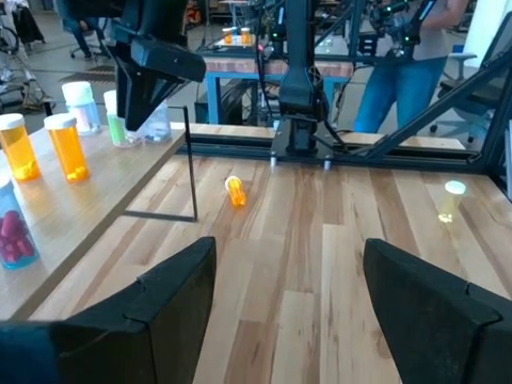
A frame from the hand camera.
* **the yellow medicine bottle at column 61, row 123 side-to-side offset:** Left 20.0 cm.
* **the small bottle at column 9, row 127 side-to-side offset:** Left 25.0 cm.
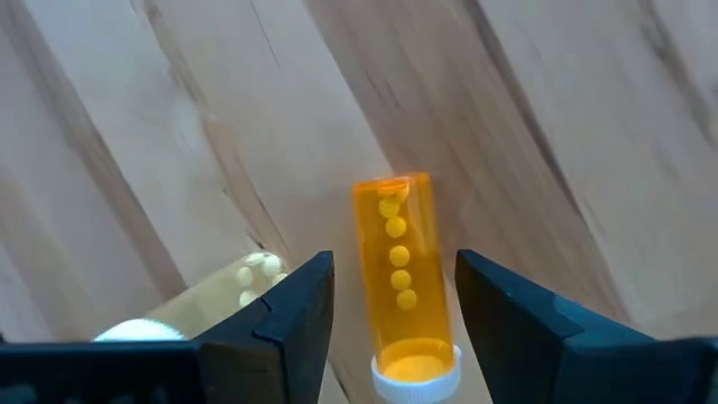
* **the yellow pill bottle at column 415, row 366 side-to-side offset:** Right 0.5 cm.
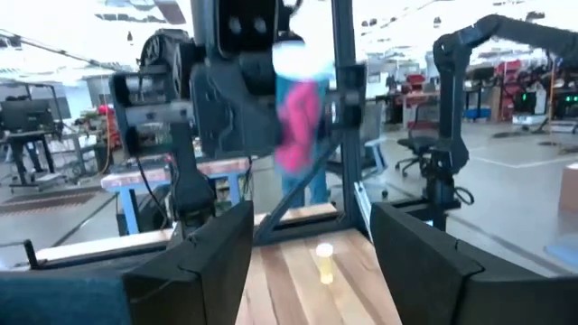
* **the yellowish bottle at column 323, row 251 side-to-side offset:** Right 4.4 cm.
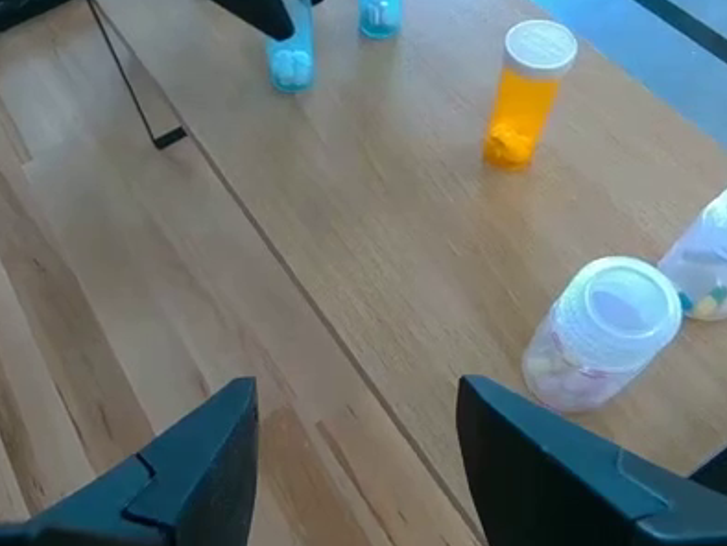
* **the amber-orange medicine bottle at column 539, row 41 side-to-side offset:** Right 7.4 cm.
